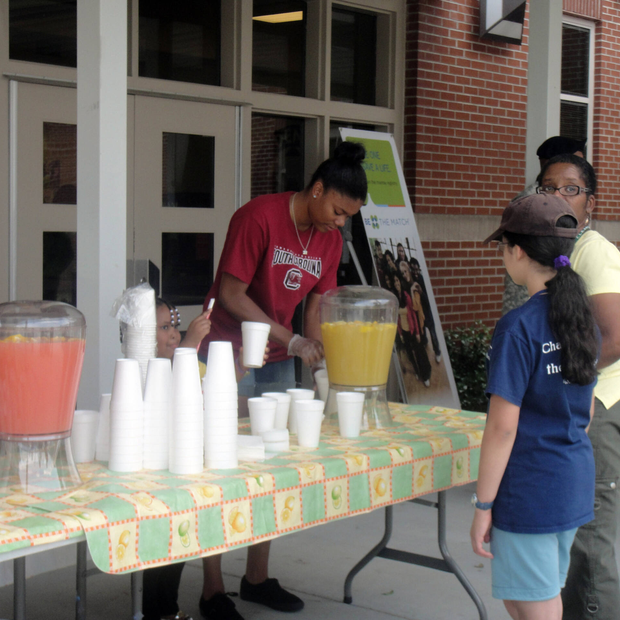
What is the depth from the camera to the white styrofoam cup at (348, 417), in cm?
297.5
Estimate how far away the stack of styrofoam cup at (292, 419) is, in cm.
304.1
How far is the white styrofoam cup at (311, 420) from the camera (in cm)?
280.1
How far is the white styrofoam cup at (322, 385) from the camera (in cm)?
328.5
